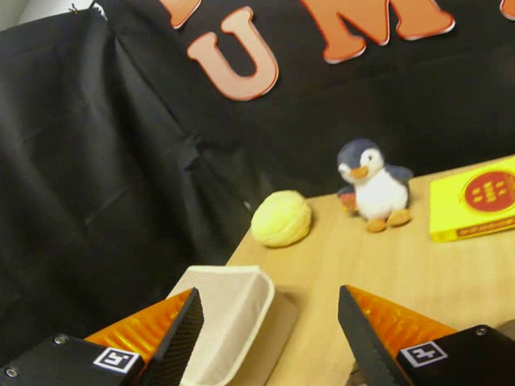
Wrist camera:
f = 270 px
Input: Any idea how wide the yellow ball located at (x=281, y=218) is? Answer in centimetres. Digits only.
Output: 18.1
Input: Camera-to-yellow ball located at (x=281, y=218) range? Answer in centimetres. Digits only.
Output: 68.4
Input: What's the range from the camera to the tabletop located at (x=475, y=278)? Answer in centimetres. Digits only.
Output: 34.5
